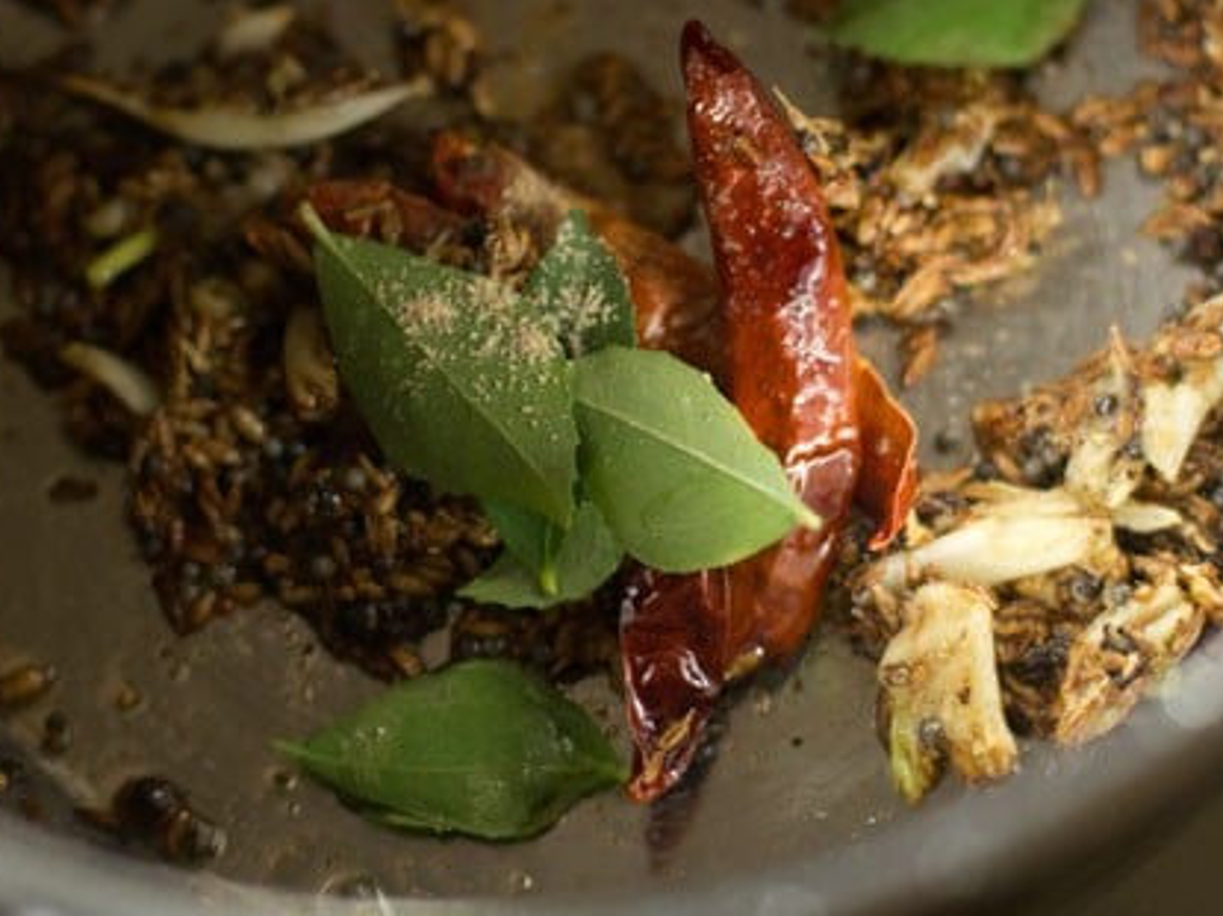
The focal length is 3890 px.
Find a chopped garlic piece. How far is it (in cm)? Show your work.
Pixel: (944, 690)
Edges: (932, 784), (944, 584)
Size in the image = √((944 - 932)² + (784 - 584)²) = 200 px
Physical size ≈ 1.8 cm
Depth = focal length · physical size / size in the image = 3890 · 1.8 / 200 = 35.0 cm
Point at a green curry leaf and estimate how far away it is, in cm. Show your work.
Pixel: (464, 752)
Edges: (284, 752), (617, 755)
Size in the image = √((617 - 284)² + (755 - 752)²) = 333 px
Physical size ≈ 3.1 cm
Depth = focal length · physical size / size in the image = 3890 · 3.1 / 333 = 36.2 cm
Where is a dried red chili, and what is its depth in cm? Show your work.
Pixel: (770, 399)
Edges: (670, 787), (776, 104)
Size in the image = √((776 - 670)² + (787 - 104)²) = 691 px
Physical size ≈ 6.5 cm
Depth = focal length · physical size / size in the image = 3890 · 6.5 / 691 = 36.6 cm
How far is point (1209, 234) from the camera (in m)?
0.39
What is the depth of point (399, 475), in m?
0.37
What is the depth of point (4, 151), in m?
0.40
